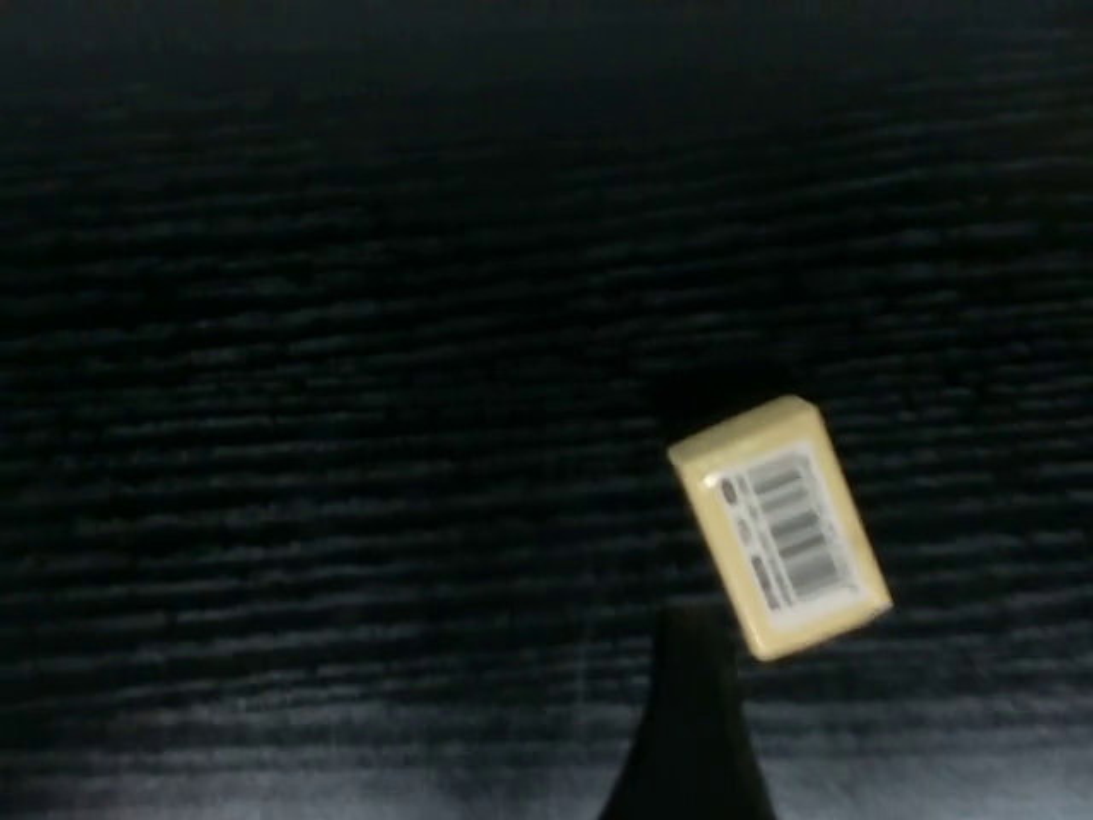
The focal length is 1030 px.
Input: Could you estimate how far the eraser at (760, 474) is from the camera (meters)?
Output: 0.16 meters
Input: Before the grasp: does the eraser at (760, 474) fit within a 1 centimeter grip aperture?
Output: no
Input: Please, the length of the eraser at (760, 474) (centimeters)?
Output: 4 centimeters
